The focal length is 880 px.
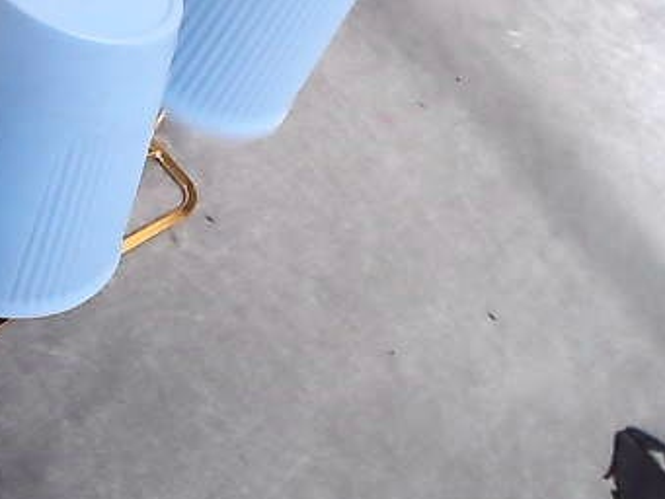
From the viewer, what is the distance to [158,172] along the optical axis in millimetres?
414

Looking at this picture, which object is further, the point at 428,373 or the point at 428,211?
the point at 428,211

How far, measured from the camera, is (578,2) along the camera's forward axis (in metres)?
0.767

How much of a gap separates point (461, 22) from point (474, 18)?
2.0 centimetres

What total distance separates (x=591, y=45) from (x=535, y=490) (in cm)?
43.1

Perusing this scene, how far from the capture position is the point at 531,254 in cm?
53.3

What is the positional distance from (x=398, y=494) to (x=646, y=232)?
317mm

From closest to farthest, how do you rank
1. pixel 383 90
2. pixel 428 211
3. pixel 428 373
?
pixel 428 373 → pixel 428 211 → pixel 383 90

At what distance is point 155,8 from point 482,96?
39.4cm

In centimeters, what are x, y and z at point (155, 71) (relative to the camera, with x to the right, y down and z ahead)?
(-5.0, -5.0, 24.7)

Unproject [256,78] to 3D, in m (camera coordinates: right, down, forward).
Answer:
(-0.025, -0.057, 0.295)

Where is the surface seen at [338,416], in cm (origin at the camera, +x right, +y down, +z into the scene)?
(0.2, 7.4, 39.1)

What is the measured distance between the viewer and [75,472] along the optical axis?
314mm

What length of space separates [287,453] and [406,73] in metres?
0.293

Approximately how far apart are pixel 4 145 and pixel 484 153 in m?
0.380

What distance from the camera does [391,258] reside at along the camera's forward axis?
46.7cm

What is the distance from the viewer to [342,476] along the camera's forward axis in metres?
0.375

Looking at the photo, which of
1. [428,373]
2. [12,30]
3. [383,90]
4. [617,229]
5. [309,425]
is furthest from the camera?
[617,229]

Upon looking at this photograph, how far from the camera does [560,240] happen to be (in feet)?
1.828

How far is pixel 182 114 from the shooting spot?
303mm

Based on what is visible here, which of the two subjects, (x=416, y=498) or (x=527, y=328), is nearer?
(x=416, y=498)

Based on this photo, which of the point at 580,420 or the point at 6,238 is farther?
the point at 580,420

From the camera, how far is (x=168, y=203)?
40.7 cm
